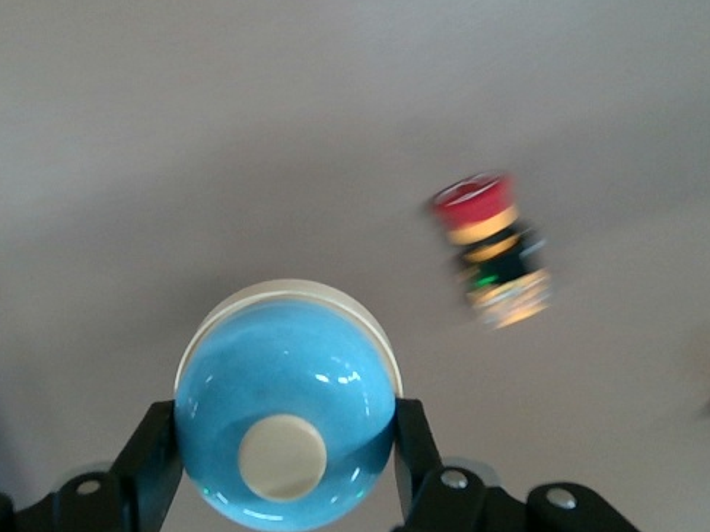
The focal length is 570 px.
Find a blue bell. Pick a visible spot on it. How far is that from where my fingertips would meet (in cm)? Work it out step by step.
Where the fingertips would meet: pixel (285, 424), depth ~ 16.4 cm
Blue bell: pixel (286, 405), depth ~ 13.0 cm
Forward = object depth - fingertip depth = 13.0 - 16.4 = -3.4 cm
Right of the fingertips ~ 0.2 cm
Down from the fingertips ~ -1.7 cm
Straight-line distance = sqrt(forward**2 + right**2 + down**2) = sqrt((-3.4)**2 + 0.2**2 + (-1.7)**2) = 3.8 cm
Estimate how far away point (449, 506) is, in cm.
10.4
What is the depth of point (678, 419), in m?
0.338
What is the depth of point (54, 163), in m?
0.325
